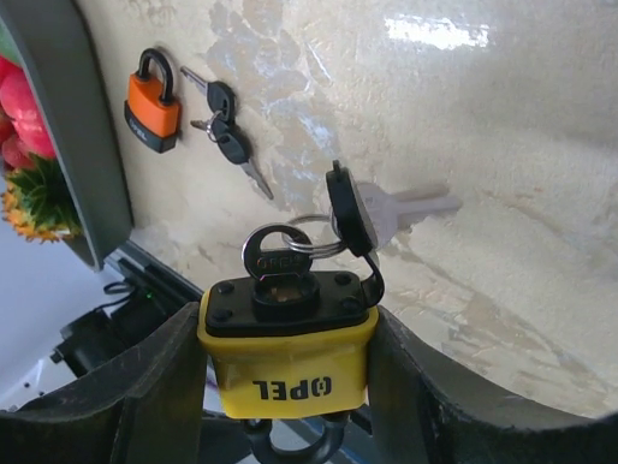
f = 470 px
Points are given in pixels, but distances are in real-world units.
spatial distance the spot at pixel [31, 93] to the spot at pixel [505, 250] = 370 mm
camera range to the spot at pixel [444, 225] = 227 mm
depth to the spot at pixel [505, 250] = 211 mm
the spot at pixel [4, 392] depth estimate = 803 mm
camera depth of the spot at pixel [556, 390] = 233 mm
